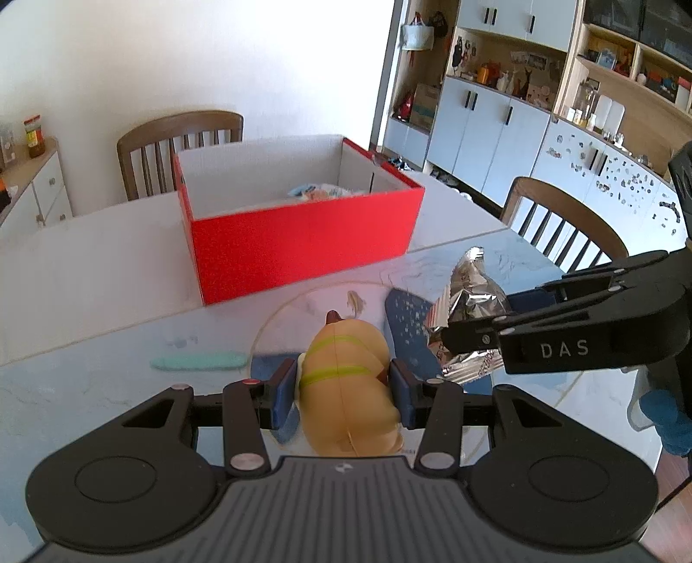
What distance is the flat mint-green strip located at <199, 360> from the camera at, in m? 0.277 m
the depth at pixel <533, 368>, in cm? 11.5 cm
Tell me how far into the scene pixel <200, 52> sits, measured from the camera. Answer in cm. 77.9 cm
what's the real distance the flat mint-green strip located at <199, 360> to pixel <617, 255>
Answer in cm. 101.4 cm
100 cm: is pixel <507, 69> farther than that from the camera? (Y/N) Y
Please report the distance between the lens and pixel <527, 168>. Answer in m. 1.822 m
